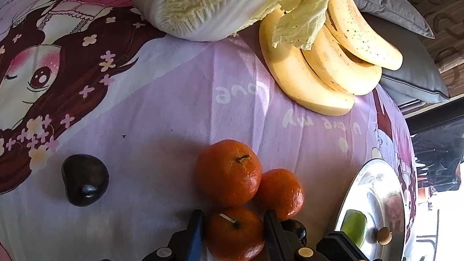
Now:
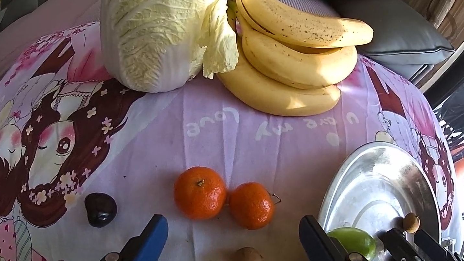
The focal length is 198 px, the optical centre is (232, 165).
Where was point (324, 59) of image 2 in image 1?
[362, 71]
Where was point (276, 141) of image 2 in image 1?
[300, 133]
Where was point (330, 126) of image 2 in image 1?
[341, 131]
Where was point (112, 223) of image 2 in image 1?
[99, 201]
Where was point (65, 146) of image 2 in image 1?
[42, 79]
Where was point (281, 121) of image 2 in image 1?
[303, 113]
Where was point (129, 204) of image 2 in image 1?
[127, 176]
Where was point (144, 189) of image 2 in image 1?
[151, 158]
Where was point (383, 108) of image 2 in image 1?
[379, 127]
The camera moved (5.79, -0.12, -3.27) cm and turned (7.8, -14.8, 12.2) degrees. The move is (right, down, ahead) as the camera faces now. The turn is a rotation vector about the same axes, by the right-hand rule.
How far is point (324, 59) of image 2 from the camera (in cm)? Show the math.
In image 1: (362, 71)
Lens distortion: too large to triangulate
Estimated depth ≈ 16.9 cm
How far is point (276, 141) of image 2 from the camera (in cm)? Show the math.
In image 1: (300, 133)
Lens distortion: small
Without the rotation = (300, 133) rotated by (-7.8, 14.8, -12.2) degrees = (355, 137)
Shift in x = 355 − 276 = 79 px
Pixels from centre = 355 − 232 = 123 px
Depth = (focal length × move right − pixels from centre × move ahead) / shift = (198 × 5.79 − 123 × (-3.27)) / 79 = (1146.42 − (-402.21)) / 79 = 1548.63 / 79 = 19.6 cm
